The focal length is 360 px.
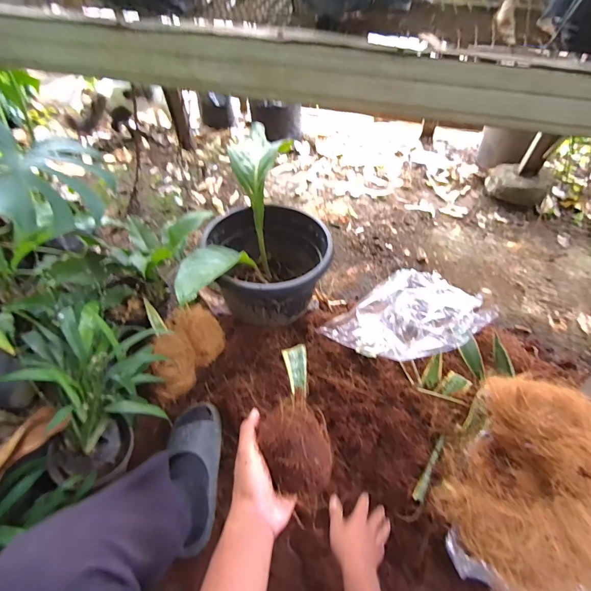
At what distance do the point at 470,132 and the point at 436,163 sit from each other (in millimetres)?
305

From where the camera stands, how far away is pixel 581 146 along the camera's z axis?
154.8 cm

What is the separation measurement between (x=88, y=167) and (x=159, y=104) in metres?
0.45

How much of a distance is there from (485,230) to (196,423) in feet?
3.99

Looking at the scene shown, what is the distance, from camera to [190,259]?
857 millimetres

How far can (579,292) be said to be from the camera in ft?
3.85

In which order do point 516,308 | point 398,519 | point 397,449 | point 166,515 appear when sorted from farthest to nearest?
point 516,308, point 397,449, point 398,519, point 166,515

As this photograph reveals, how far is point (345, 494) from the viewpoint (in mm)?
732

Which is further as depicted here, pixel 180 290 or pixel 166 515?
pixel 180 290

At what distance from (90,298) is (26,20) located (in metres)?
0.50

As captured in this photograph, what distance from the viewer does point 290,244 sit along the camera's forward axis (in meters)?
1.08

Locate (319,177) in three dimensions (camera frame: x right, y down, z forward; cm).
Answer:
(10.3, -51.3, 158.1)

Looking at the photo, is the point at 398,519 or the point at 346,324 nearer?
the point at 398,519

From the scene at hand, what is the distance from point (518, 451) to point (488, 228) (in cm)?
93.5

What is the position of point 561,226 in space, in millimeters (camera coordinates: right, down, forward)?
(1014, -263, 1388)

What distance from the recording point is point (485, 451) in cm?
74.4

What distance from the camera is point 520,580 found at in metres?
0.59

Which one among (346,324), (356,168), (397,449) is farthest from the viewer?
(356,168)

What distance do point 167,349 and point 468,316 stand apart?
782mm

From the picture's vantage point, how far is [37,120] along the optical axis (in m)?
1.66

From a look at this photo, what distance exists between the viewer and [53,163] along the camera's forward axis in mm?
1439

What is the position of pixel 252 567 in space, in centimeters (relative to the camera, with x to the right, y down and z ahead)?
(-4.4, 28.1, 37.7)

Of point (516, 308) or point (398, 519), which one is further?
point (516, 308)
